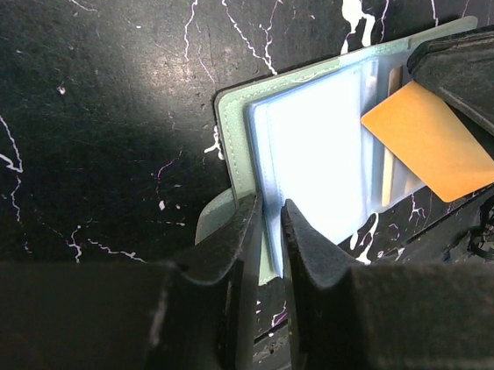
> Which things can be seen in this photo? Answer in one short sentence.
There are dark gripper parts, an orange flat piece, and a pale flat object with a white panel on a black, white-streaked surface.
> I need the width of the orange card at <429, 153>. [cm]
~3.6 cm.
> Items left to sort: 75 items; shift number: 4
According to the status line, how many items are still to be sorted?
There are 75 items left to sort.
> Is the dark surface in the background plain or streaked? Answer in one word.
Streaked
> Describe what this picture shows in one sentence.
A close-up from a gripper camera shows dark gripper fingers at a pale, rounded flat object with a white panel, on a black surface with white streaks, while another dark gripper at the upper right is by an orange flat piece.
